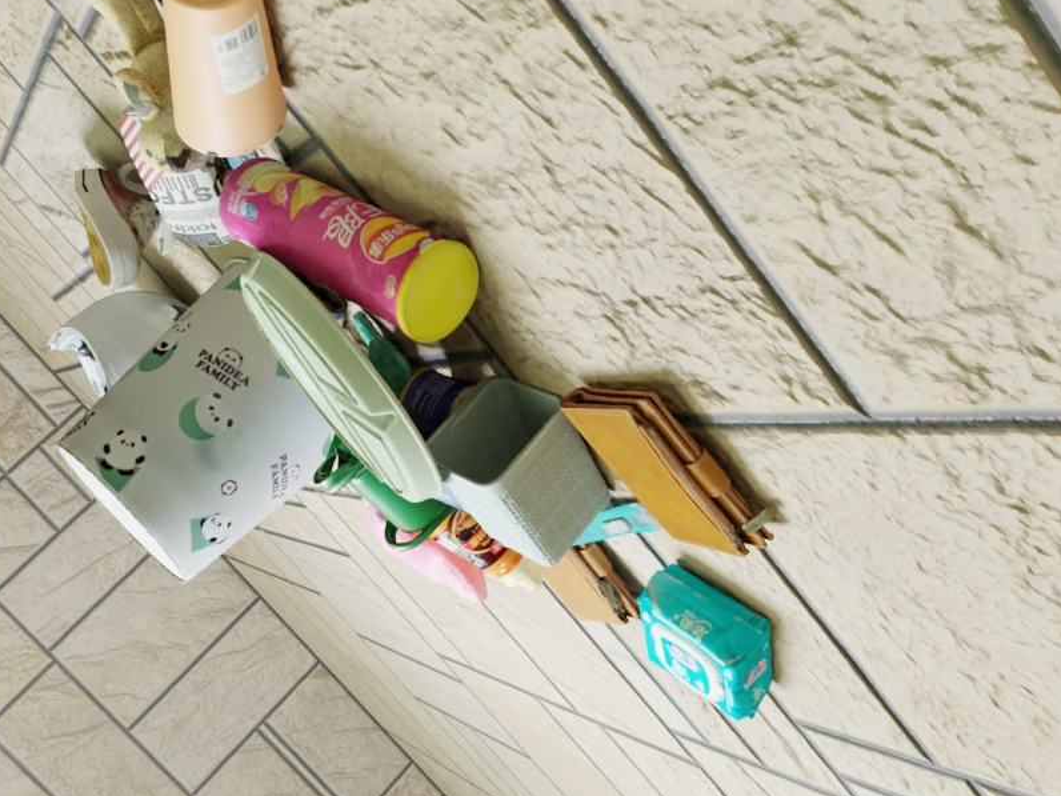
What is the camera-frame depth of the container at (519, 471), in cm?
92.2
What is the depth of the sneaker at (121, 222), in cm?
123.1
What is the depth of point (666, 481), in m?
0.78
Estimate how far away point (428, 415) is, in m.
0.98
